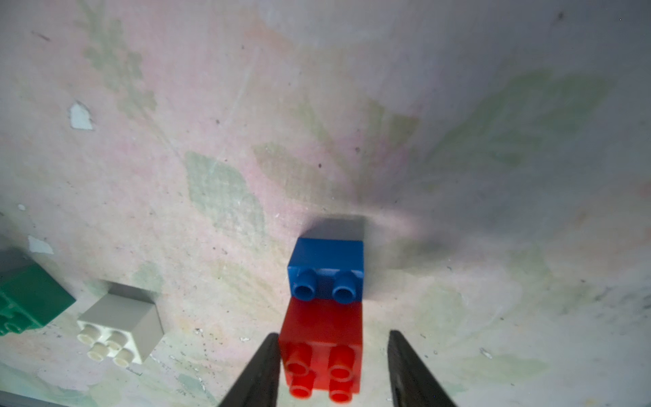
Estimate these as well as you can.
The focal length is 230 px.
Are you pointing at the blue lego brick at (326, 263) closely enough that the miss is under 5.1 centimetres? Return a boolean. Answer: true
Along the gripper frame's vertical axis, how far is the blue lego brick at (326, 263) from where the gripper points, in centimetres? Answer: up by 2.6 centimetres
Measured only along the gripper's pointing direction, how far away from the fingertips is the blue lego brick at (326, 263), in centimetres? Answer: approx. 1.3 centimetres
